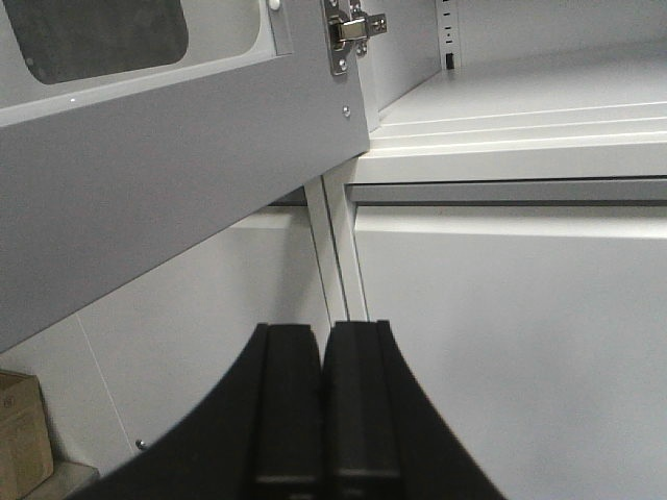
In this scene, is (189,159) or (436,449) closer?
(436,449)

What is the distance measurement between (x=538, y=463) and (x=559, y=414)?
6.5cm

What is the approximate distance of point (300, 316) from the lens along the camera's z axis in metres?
0.55

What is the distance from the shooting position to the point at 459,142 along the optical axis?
0.42 m

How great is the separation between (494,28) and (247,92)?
571 millimetres

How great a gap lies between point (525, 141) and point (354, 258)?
0.18 meters

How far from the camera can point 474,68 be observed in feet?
2.49

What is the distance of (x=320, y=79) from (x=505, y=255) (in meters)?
0.20

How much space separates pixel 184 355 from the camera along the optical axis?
2.231 ft

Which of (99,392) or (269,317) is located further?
(99,392)

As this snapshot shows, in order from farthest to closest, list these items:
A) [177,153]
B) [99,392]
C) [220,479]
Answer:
1. [99,392]
2. [177,153]
3. [220,479]

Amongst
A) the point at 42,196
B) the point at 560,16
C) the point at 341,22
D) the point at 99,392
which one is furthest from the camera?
the point at 99,392

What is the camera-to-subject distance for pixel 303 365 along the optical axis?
0.10 meters

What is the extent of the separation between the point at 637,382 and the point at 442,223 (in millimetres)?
191

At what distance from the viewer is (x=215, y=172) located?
1.005ft

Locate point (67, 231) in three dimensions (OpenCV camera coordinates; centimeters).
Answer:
(-11.6, 0.2, 23.8)

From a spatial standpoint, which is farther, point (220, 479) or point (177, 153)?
point (177, 153)

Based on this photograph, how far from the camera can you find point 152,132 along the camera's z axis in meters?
0.27

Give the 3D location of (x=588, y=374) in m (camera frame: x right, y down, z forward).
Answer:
(0.216, 0.119, 0.419)

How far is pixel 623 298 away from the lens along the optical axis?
383 mm

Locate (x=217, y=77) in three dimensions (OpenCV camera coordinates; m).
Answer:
(-0.060, -0.088, 0.304)

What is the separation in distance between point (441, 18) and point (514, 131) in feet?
1.45

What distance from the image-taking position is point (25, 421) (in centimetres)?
90.1
